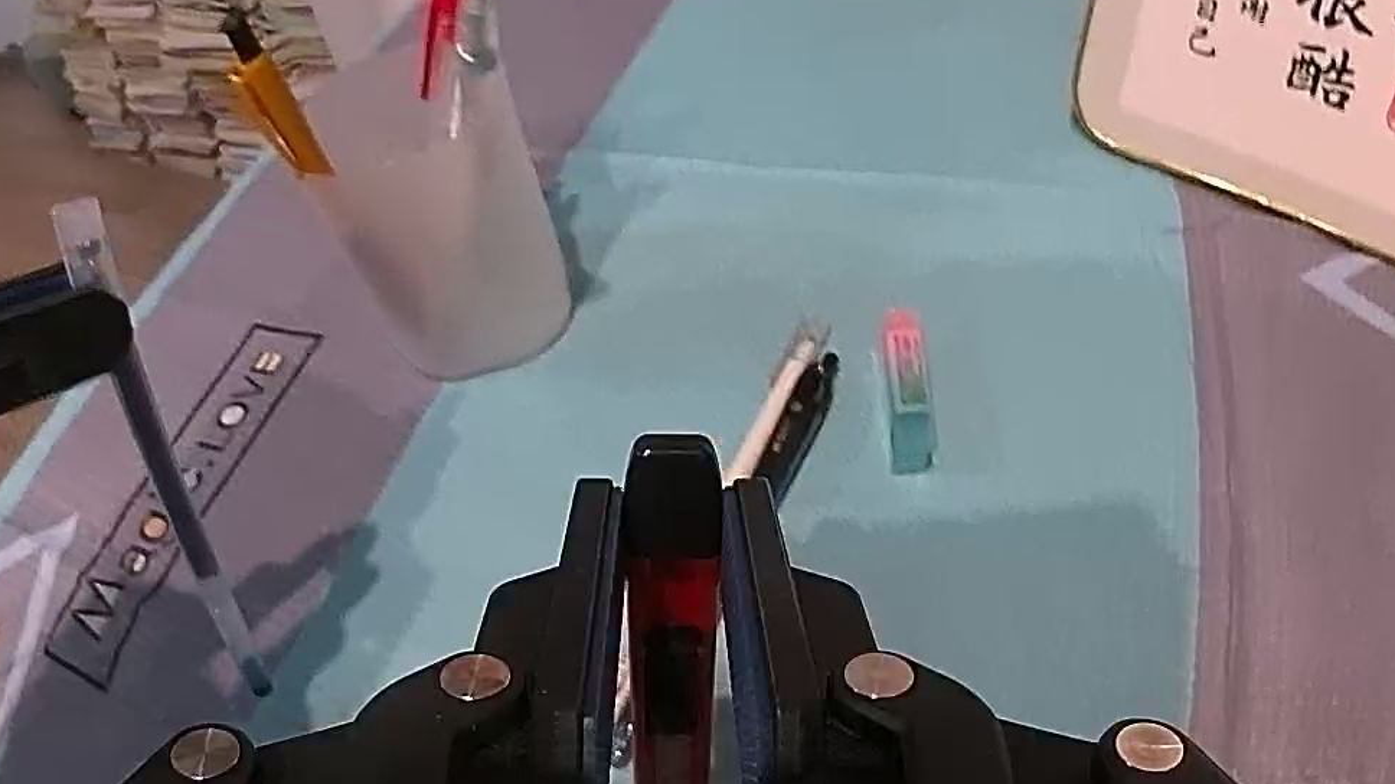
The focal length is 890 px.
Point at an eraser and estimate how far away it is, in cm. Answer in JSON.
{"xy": [905, 389], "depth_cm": 25.2}
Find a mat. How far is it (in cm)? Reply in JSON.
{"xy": [892, 186], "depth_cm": 33.8}
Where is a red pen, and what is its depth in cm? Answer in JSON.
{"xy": [672, 675], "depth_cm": 11.8}
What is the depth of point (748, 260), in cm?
32.4
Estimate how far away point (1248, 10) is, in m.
0.275
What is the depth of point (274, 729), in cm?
21.9
